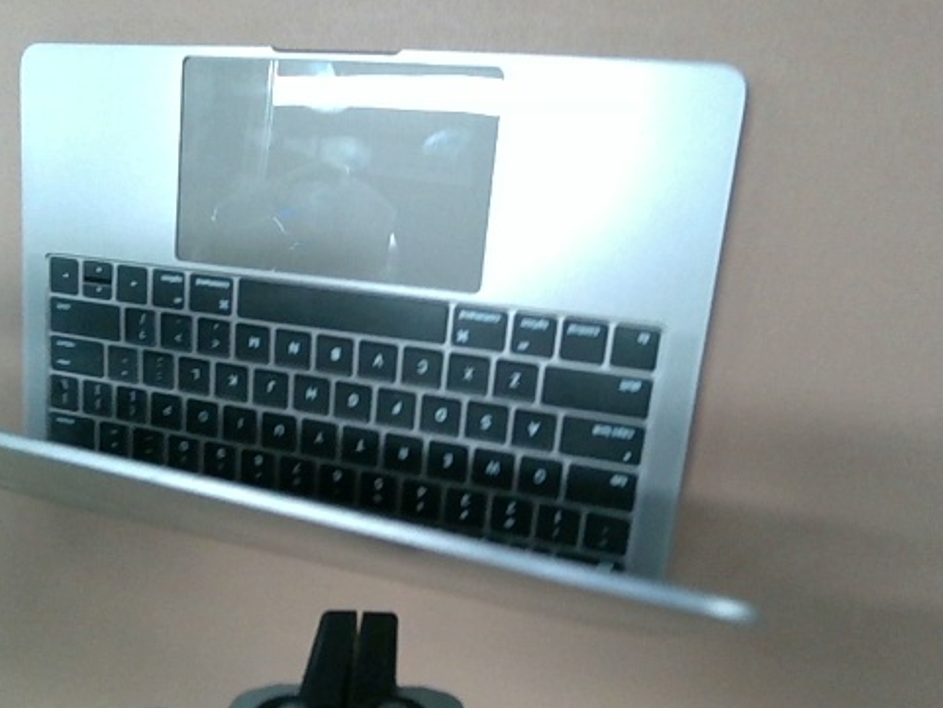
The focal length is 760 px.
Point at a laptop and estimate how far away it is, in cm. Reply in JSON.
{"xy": [395, 291], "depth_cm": 30.7}
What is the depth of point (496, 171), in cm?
28.7
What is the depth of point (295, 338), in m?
0.321
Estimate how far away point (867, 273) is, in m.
0.265
